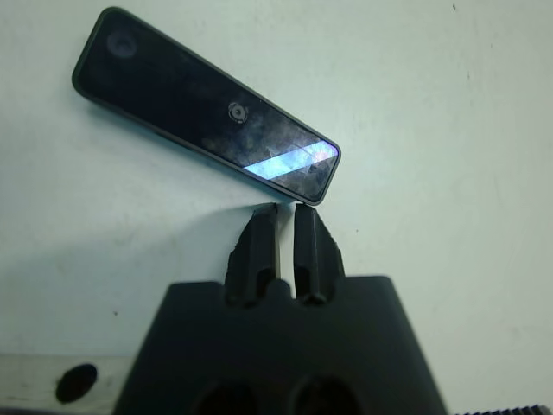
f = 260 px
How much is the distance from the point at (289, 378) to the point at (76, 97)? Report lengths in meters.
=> About 0.106 m
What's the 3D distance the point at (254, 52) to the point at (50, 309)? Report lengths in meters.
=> About 0.124 m
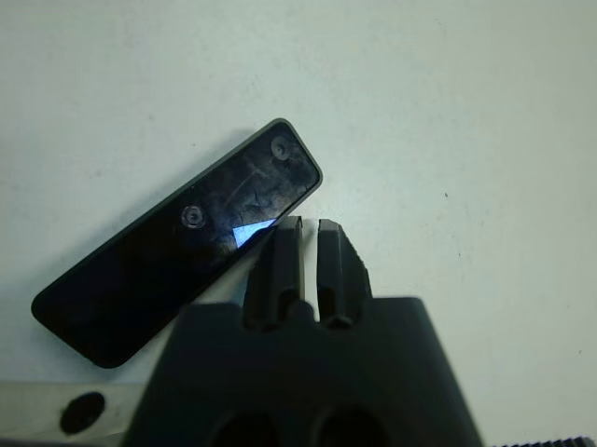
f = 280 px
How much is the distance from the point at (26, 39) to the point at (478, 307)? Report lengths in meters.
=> About 0.219 m
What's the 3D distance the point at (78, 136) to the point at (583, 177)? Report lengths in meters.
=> About 0.310 m
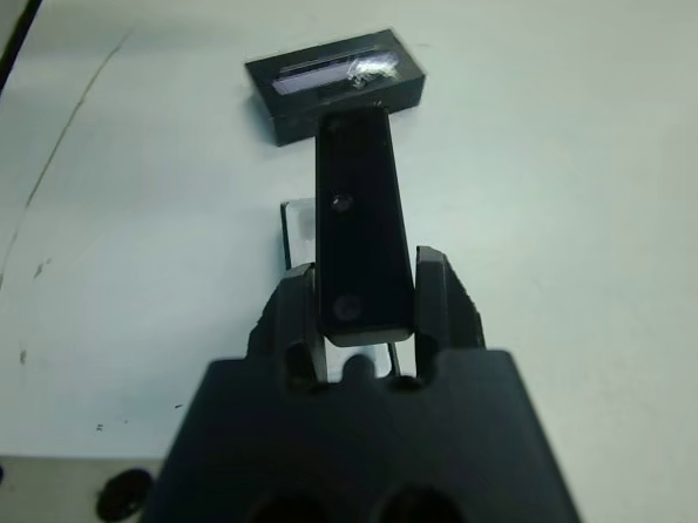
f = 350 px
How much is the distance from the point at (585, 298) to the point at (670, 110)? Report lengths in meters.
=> About 0.202 m
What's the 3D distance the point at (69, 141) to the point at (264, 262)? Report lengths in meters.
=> About 0.160 m
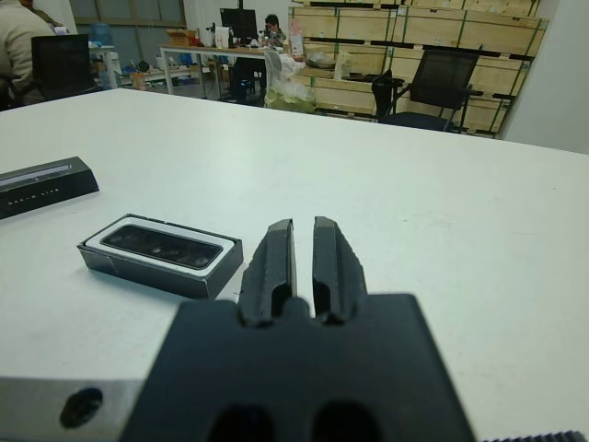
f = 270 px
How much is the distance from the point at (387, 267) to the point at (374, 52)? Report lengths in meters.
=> About 2.845 m
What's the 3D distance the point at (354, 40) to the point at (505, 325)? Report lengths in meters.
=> About 2.974 m
